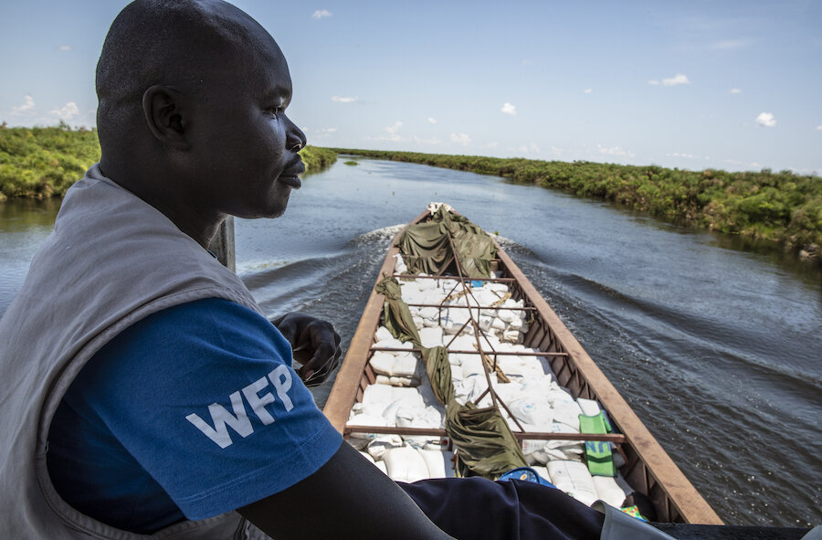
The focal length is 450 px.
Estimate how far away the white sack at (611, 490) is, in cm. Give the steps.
Opposite edges: (591, 479), (626, 496)
Actual span ≈ 32.6 cm
Span in pixels = sqrt((626 - 591)^2 + (496 - 479)^2) = 39 px
Distance = focal length * actual span / span in pixels = 450 * 32.6 / 39 = 376.2 cm
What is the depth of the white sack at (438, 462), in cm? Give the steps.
Opposite edges: (422, 456), (454, 456)
Actual span ≈ 28.6 cm
Span in pixels = 454 - 422 = 32 px
Distance = focal length * actual span / span in pixels = 450 * 28.6 / 32 = 402.2 cm
